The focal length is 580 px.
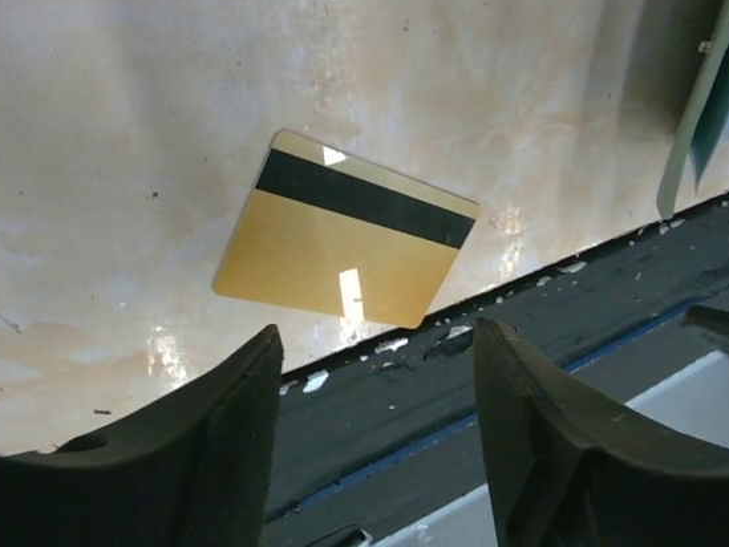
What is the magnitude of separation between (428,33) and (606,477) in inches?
5.33

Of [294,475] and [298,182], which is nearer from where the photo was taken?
[298,182]

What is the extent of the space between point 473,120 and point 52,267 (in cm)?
13.2

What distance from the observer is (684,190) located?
265mm

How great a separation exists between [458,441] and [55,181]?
199mm

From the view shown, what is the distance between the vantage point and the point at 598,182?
23.3 cm

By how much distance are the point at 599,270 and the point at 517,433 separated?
0.17 meters

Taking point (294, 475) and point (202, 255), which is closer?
point (202, 255)

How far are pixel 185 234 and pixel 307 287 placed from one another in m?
0.04

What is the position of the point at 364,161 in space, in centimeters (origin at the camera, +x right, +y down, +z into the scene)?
(0.0, -3.5, 17.6)

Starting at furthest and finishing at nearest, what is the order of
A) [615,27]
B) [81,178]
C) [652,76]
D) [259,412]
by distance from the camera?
[652,76] > [615,27] > [81,178] > [259,412]

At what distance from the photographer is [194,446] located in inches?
3.11

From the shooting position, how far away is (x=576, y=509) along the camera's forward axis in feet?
0.26

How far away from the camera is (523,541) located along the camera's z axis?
10.9cm

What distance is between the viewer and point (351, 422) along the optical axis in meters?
0.23

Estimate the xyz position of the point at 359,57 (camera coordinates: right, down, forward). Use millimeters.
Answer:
(-1, -60, 158)

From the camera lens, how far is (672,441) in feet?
0.24

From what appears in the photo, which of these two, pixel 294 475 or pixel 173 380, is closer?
pixel 173 380

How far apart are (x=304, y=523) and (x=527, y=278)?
0.458ft

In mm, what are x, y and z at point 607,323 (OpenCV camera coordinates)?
(124, 25, 287)

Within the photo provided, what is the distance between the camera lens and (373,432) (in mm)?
240

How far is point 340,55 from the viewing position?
0.511ft

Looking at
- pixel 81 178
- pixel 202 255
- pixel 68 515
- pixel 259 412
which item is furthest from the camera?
pixel 202 255
